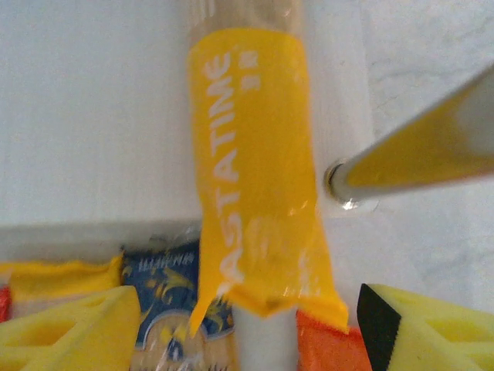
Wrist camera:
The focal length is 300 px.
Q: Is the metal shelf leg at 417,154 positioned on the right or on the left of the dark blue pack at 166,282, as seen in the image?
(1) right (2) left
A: 1
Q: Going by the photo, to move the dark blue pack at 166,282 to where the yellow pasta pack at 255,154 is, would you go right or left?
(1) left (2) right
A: 2
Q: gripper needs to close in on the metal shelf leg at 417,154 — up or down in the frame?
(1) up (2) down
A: 1
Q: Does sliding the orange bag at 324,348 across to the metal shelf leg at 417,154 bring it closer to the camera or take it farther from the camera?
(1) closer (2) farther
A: 1
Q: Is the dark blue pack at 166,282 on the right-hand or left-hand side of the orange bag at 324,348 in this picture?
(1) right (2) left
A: 2
